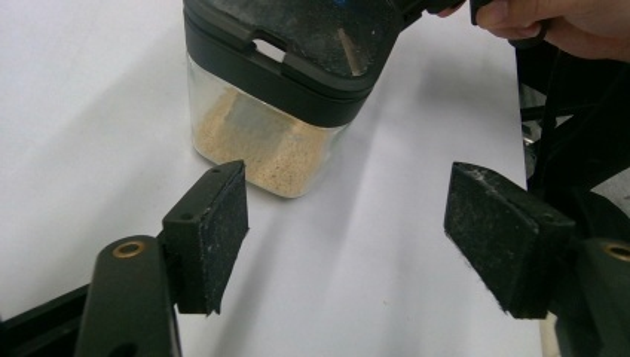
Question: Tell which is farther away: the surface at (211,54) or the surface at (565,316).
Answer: surface at (211,54)

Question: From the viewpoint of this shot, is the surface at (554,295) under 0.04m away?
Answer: nope

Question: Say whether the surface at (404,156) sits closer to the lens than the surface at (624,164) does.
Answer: yep

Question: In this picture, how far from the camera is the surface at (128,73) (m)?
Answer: 0.189

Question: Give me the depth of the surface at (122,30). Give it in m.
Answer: 0.203

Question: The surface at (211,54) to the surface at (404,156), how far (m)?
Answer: 0.147

